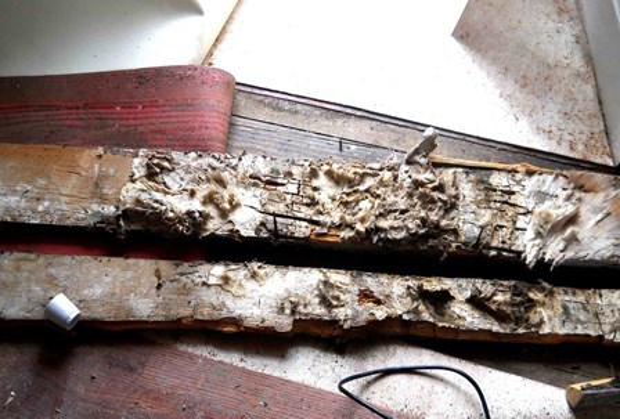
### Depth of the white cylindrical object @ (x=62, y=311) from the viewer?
Approximately 96.5 cm

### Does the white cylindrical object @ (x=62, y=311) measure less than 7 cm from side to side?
Yep

